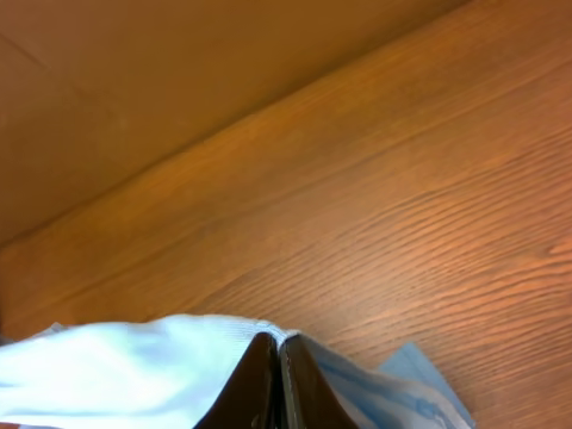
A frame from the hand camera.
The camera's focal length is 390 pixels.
### What distance separates the spot at pixel (x=14, y=259) from the camera? Answer in a sentence.
From where the picture was taken, the spot at pixel (x=14, y=259) is about 71.3 cm away.

### In the actual world, the spot at pixel (x=409, y=18) is how far from the spot at pixel (x=51, y=284)? Answer in a sentence.
A straight line from the spot at pixel (x=409, y=18) to the spot at pixel (x=51, y=284) would be 73.1 cm long.

### Checking: how far is the spot at pixel (x=410, y=91) from my camera right now? Answer in a sentence.
The depth of the spot at pixel (x=410, y=91) is 56.3 cm.

